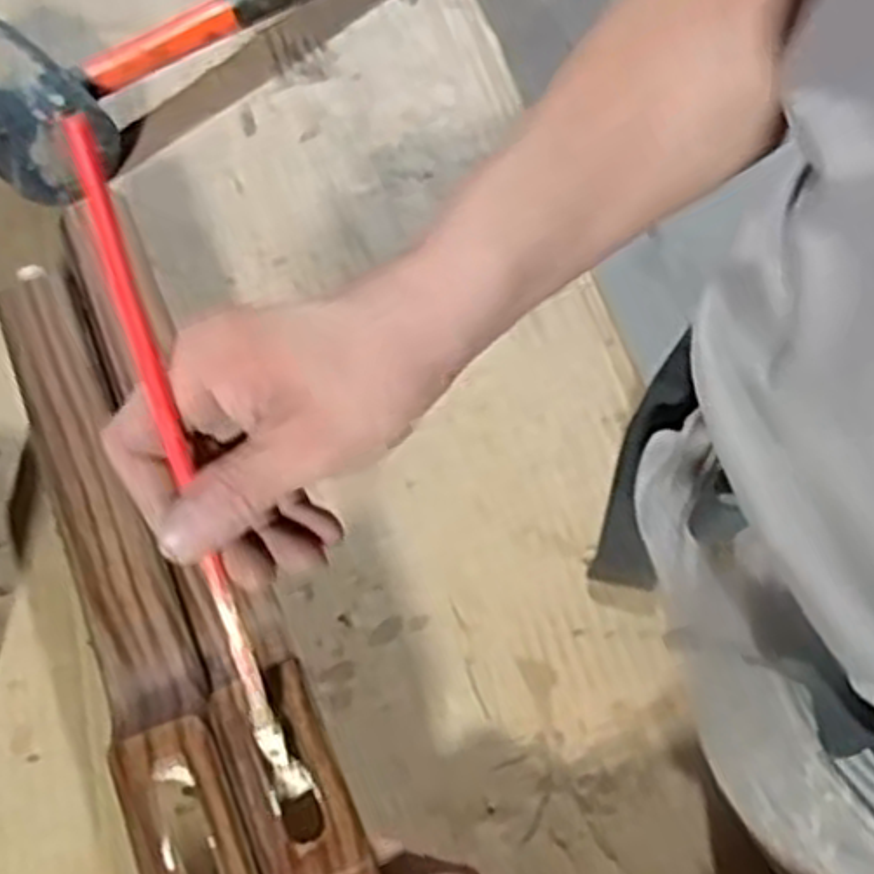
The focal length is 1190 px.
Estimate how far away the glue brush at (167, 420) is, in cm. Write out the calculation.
Edges: (71, 114), (298, 801)
Real span across the line of sight ≈ 24.4 cm
Apparent span = √((298 - 71)² + (801 - 114)²) = 724 px
Depth = focal length · real span / apparent span = 1190 · 24.4 / 724 = 40.1 cm
